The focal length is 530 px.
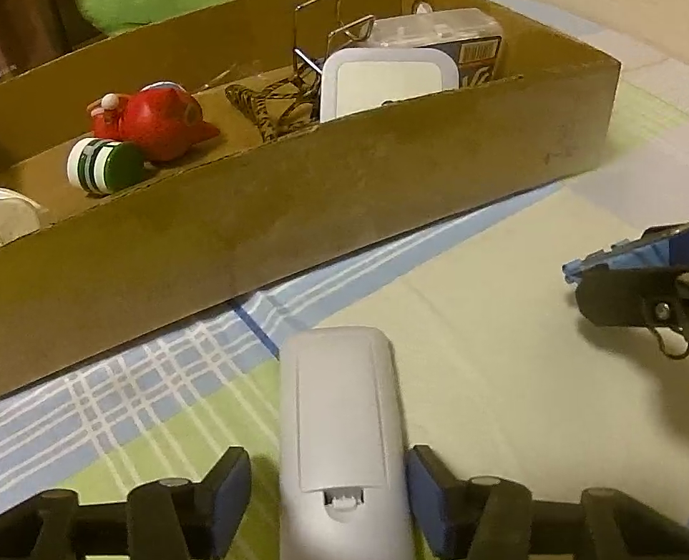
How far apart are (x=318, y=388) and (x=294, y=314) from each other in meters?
0.054

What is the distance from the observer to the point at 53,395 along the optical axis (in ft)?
0.605

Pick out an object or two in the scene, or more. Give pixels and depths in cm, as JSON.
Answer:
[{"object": "smooth white plastic remote", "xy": [340, 448], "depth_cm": 14.5}]

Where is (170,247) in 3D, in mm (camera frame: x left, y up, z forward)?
(60, 12, 179)

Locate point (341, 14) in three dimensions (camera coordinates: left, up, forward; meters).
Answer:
(0.001, 0.199, 0.364)

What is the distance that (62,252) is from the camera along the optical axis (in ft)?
0.517

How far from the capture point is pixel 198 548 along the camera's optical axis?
0.094 m

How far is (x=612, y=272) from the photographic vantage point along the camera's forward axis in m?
0.157

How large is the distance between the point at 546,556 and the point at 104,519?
0.388ft

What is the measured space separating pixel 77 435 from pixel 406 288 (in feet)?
0.457

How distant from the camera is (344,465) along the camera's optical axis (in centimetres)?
14.1

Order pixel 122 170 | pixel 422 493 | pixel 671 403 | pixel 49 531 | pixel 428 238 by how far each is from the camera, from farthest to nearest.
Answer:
1. pixel 122 170
2. pixel 428 238
3. pixel 671 403
4. pixel 422 493
5. pixel 49 531

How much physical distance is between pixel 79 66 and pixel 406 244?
0.246m

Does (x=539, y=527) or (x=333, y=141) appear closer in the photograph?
(x=539, y=527)

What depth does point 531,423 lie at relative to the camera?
16.7 centimetres

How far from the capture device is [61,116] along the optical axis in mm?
314

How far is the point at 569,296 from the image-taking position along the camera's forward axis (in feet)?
0.675

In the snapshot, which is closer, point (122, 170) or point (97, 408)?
point (97, 408)
